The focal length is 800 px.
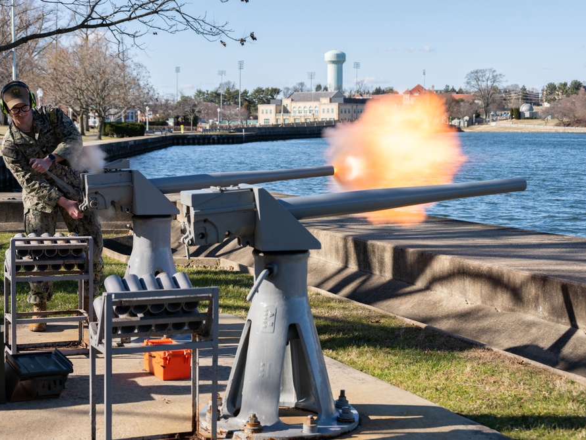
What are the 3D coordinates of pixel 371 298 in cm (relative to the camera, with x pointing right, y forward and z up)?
(93, 948, -93)

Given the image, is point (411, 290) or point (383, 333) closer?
point (383, 333)

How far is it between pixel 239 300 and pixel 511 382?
3.71 metres

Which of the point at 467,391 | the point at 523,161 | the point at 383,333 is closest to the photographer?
the point at 467,391

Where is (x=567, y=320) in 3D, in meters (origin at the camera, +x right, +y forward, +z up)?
(2.44, 7.13, -0.89)

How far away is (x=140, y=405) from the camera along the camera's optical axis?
520 centimetres

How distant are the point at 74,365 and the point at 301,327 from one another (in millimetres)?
2314

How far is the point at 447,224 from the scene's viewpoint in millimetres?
12495

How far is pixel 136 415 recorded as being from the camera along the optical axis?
4991mm

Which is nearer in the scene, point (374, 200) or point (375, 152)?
point (374, 200)

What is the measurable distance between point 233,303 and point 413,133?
14.4 feet

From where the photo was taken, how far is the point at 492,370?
629cm

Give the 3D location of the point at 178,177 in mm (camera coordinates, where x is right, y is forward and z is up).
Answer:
(-992, 6952, 367)

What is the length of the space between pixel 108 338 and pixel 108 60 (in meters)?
68.8

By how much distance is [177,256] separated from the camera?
1202 centimetres

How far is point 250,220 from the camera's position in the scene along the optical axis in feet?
15.0

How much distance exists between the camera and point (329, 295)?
30.3ft

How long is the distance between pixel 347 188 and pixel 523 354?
4.57 m

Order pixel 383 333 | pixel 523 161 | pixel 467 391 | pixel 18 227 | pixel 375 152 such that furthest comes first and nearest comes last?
pixel 523 161, pixel 18 227, pixel 375 152, pixel 383 333, pixel 467 391

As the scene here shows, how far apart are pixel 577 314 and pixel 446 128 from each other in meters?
7.12

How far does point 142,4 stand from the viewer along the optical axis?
11.4 metres

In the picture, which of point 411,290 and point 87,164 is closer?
point 87,164

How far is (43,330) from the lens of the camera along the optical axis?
7.29m
